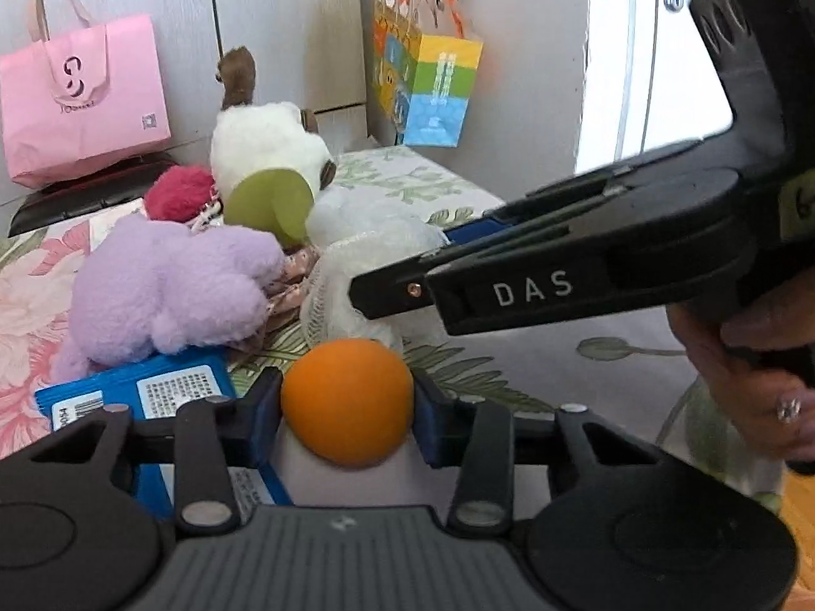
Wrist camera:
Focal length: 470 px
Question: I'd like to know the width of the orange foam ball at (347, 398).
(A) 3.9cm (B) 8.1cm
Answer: A

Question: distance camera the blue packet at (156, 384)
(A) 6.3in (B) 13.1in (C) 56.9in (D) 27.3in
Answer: A

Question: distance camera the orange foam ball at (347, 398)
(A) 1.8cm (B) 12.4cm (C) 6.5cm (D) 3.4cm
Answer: B

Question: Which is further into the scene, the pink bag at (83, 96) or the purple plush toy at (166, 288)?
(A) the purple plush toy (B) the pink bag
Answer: B

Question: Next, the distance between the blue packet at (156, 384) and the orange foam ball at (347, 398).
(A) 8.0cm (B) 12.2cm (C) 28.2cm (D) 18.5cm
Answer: A

